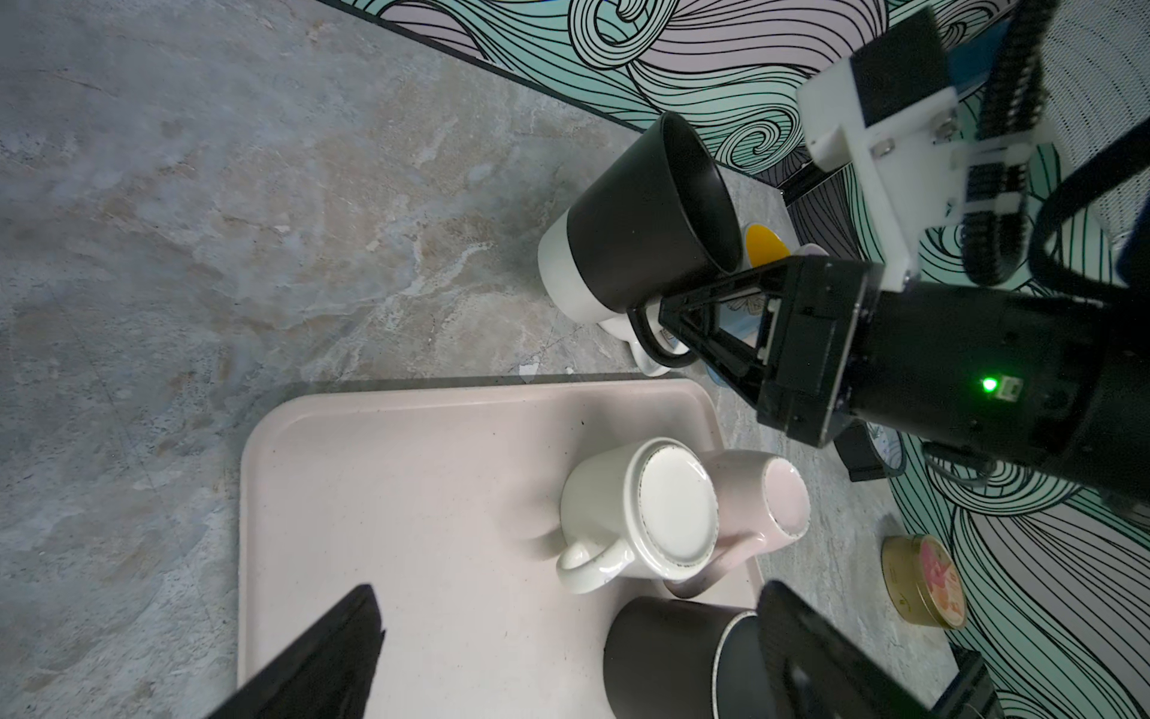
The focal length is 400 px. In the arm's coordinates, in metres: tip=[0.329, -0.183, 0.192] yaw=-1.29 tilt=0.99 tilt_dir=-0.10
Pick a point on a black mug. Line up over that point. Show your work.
Black mug: at (628, 243)
Where the gripper would land: (410, 582)
Offset right in the image: about 0.065 m
Offset up in the image: about 0.157 m
Image right, in the arm's axes = (cos(yaw), sin(yaw)) = (cos(-1.29), sin(-1.29)) = (0.277, -0.961)
Image up, in the arm's axes = (-sin(yaw), cos(yaw)) = (0.961, 0.277)
Move = offset right * image right + offset up * image up = 0.065 * (0.277, -0.961) + 0.157 * (0.961, 0.277) = (0.169, -0.019) m
New position = tip + move = (0.329, -0.183) + (0.169, -0.019) = (0.498, -0.202) m
Length of the move = sqrt(0.169^2 + (-0.019)^2) = 0.170 m
Already lined up (within 0.02 m)? 0.170 >= 0.02, so no
